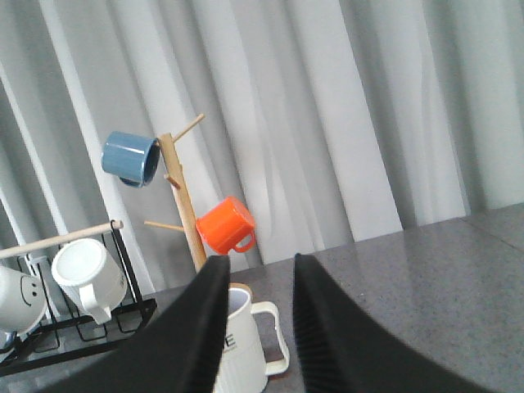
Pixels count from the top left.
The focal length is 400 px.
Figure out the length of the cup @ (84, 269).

115 millimetres

